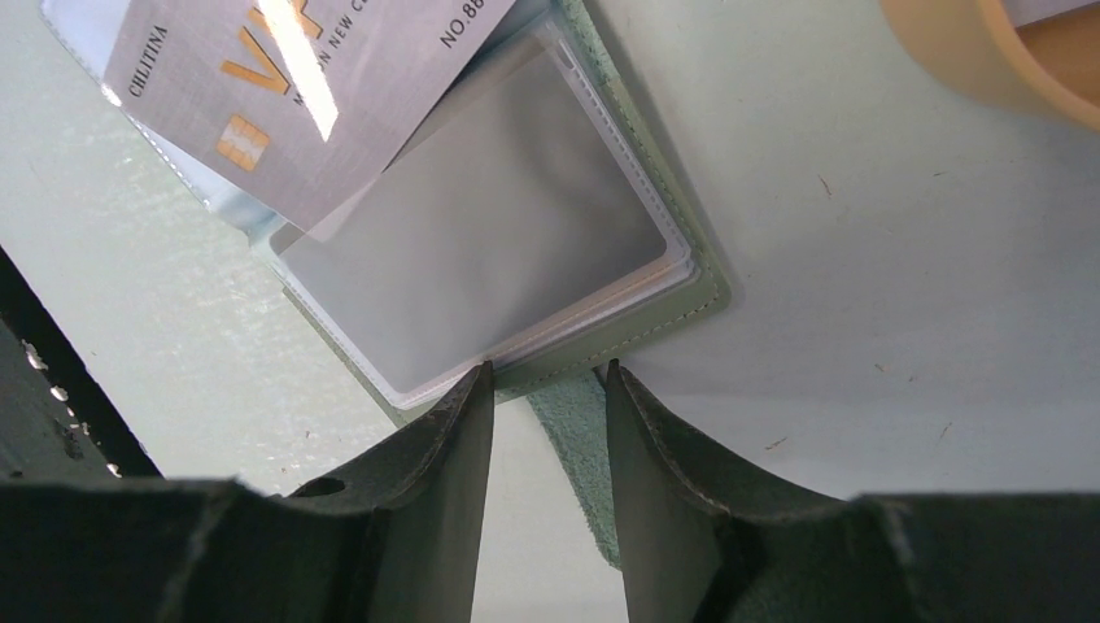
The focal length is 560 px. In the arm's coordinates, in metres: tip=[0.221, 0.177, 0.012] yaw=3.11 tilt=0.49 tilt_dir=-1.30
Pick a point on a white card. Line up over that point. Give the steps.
White card: pixel (292, 87)
Going straight down, the gripper lands at: (548, 375)
Gap right in the image ≈ -0.053 m
Gap up in the image ≈ 0.071 m
Image right, in the arm's axes = (cos(yaw), sin(yaw)) = (cos(3.11), sin(3.11)) = (-1.000, 0.032)
Image up, in the arm's axes = (-sin(yaw), cos(yaw)) = (-0.032, -1.000)
Move = gap right × image right + gap up × image up = -0.053 × (-1.000, 0.032) + 0.071 × (-0.032, -1.000) = (0.051, -0.073) m
New position = tip + move = (0.221, 0.177) + (0.051, -0.073) = (0.272, 0.104) m
Distance to move = √(0.051² + (-0.073)²) = 0.089 m
Lined up before moving (within 0.02 m)? 0.089 ≥ 0.02, so no
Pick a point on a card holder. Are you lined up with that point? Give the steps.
Card holder: pixel (516, 253)
Going straight down, the gripper lands at: (548, 375)
Gap right in the image ≈ -0.006 m
Gap up in the image ≈ 0.035 m
Image right, in the arm's axes = (cos(yaw), sin(yaw)) = (cos(3.11), sin(3.11)) = (-1.000, 0.032)
Image up, in the arm's axes = (-sin(yaw), cos(yaw)) = (-0.032, -1.000)
Move = gap right × image right + gap up × image up = -0.006 × (-1.000, 0.032) + 0.035 × (-0.032, -1.000) = (0.005, -0.035) m
New position = tip + move = (0.221, 0.177) + (0.005, -0.035) = (0.226, 0.142) m
Distance to move = √(0.005² + (-0.035)²) = 0.035 m
Lined up (within 0.02 m)? 0.035 ≥ 0.02, so no
